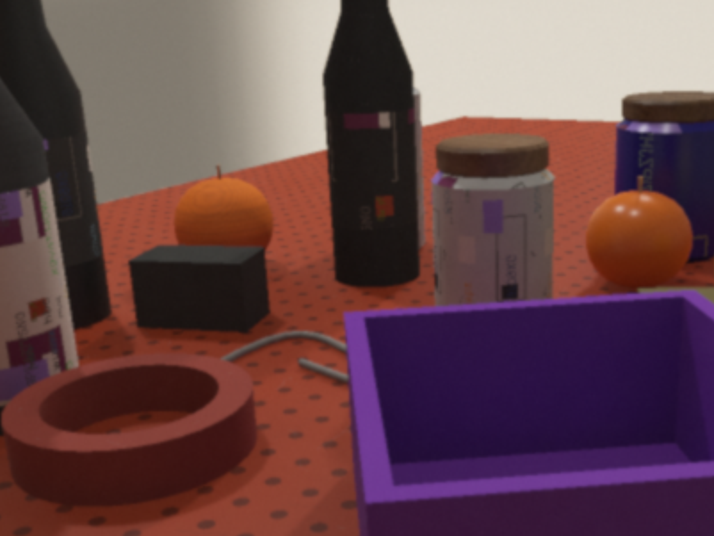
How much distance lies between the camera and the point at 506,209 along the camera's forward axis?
483 millimetres

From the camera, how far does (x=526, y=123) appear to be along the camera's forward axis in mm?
1423

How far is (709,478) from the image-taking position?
0.231 metres

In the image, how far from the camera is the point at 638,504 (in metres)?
0.232

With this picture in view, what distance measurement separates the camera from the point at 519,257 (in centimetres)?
49.1

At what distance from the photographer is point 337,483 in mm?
377

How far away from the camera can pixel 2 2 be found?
0.544 meters

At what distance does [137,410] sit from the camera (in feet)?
1.495

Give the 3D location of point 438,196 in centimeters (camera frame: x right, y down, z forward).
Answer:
(4.3, -3.7, 50.1)

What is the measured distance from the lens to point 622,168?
0.660 meters
